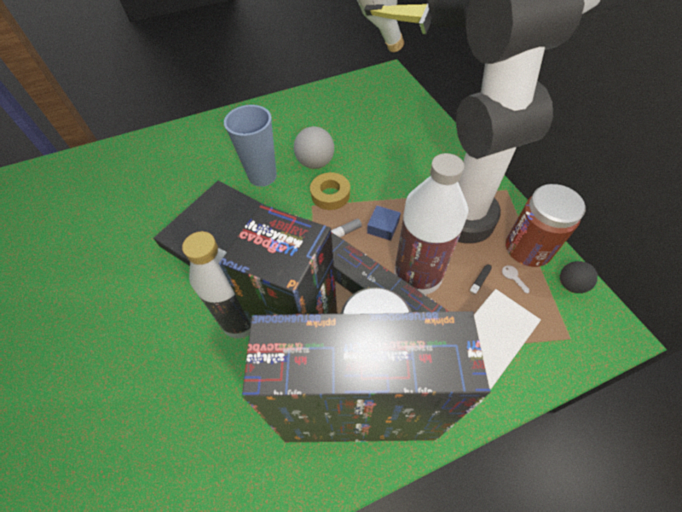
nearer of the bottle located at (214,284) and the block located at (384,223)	the bottle
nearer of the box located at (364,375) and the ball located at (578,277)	the box
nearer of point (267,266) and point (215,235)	point (267,266)
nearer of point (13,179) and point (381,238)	point (381,238)
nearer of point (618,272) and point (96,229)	point (96,229)
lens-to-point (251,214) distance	58.3 centimeters
